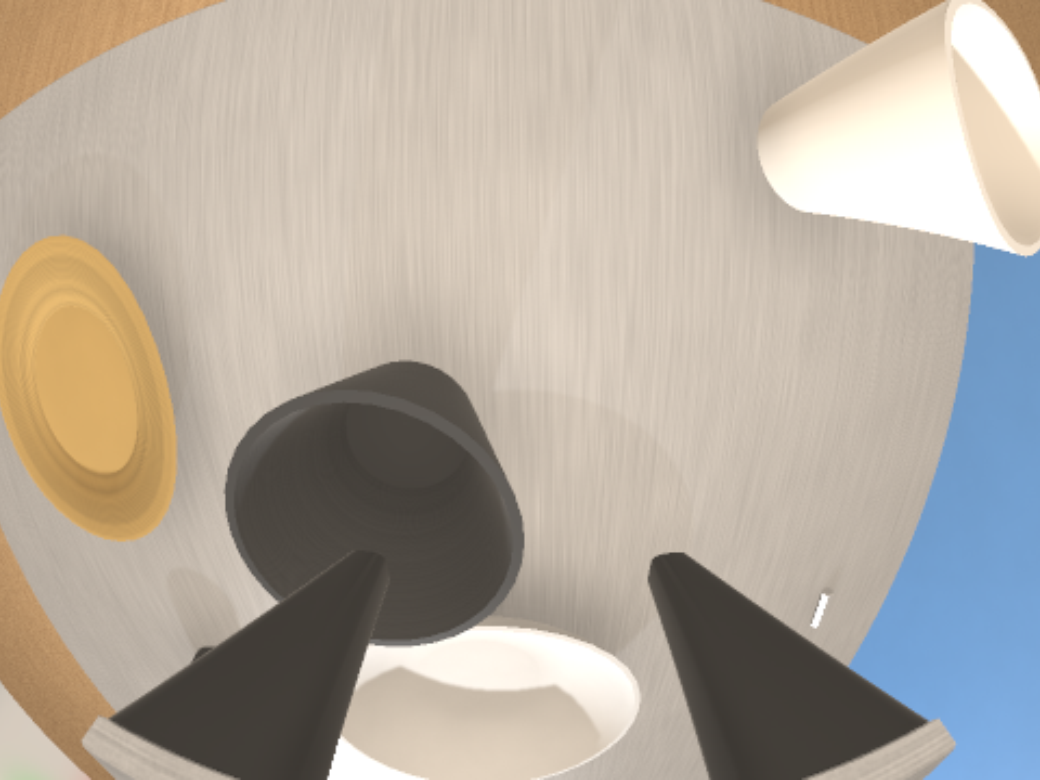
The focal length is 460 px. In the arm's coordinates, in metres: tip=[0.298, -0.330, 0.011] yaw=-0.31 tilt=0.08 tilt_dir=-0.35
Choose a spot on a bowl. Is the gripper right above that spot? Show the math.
Bowl: at (490, 703)
Spot straight below the gripper: (510, 507)
Gap right in the image ≈ -0.008 m
Gap up in the image ≈ -0.197 m
Image right, in the arm's axes = (cos(yaw), sin(yaw)) = (cos(-0.31), sin(-0.31)) = (0.952, -0.305)
Image up, in the arm's axes = (-sin(yaw), cos(yaw)) = (0.305, 0.952)
Move = gap right · image right + gap up · image up = -0.008 · (0.952, -0.305) + (-0.197) · (0.305, 0.952) = (-0.068, -0.185) m
Goal = tip + move = (0.298, -0.330) + (-0.068, -0.185) = (0.230, -0.515) m
Length of the move = √((-0.068)² + (-0.185)²) = 0.197 m
Lined up (within 0.02 m)? 0.197 ≥ 0.02, so no
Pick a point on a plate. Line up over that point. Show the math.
Plate: at (85, 391)
Spot straight below the gripper: (510, 507)
Gap right in the image ≈ -0.218 m
Gap up in the image ≈ 0.009 m
Image right, in the arm's axes = (cos(yaw), sin(yaw)) = (cos(-0.31), sin(-0.31)) = (0.952, -0.305)
Image up, in the arm's axes = (-sin(yaw), cos(yaw)) = (0.305, 0.952)
Move = gap right · image right + gap up · image up = -0.218 · (0.952, -0.305) + 0.009 · (0.305, 0.952) = (-0.205, 0.075) m
Goal = tip + move = (0.298, -0.330) + (-0.205, 0.075) = (0.093, -0.255) m
Length of the move = √((-0.205)² + 0.075²) = 0.218 m
Already lined up (within 0.02 m)? 0.218 ≥ 0.02, so no
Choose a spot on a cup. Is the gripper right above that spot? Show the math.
Cup: at (380, 499)
Spot straight below the gripper: (510, 507)
Gap right in the image ≈ -0.048 m
Gap up in the image ≈ -0.035 m
Image right, in the arm's axes = (cos(yaw), sin(yaw)) = (cos(-0.31), sin(-0.31)) = (0.952, -0.305)
Image up, in the arm's axes = (-sin(yaw), cos(yaw)) = (0.305, 0.952)
Move = gap right · image right + gap up · image up = -0.048 · (0.952, -0.305) + (-0.035) · (0.305, 0.952) = (-0.056, -0.019) m
Goal = tip + move = (0.298, -0.330) + (-0.056, -0.019) = (0.242, -0.349) m
Length of the move = √((-0.056)² + (-0.019)²) = 0.059 m
Lined up (within 0.02 m)? 0.059 ≥ 0.02, so no
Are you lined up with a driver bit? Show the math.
Driver bit: at (822, 607)
Spot straight below the gripper: (510, 507)
Gap right in the image ≈ 0.218 m
Gap up in the image ≈ -0.152 m
Image right, in the arm's axes = (cos(yaw), sin(yaw)) = (cos(-0.31), sin(-0.31)) = (0.952, -0.305)
Image up, in the arm's axes = (-sin(yaw), cos(yaw)) = (0.305, 0.952)
Move = gap right · image right + gap up · image up = 0.218 · (0.952, -0.305) + (-0.152) · (0.305, 0.952) = (0.161, -0.211) m
Goal = tip + move = (0.298, -0.330) + (0.161, -0.211) = (0.459, -0.541) m
Length of the move = √(0.161² + (-0.211)²) = 0.265 m
Lined up (within 0.02 m)? 0.265 ≥ 0.02, so no
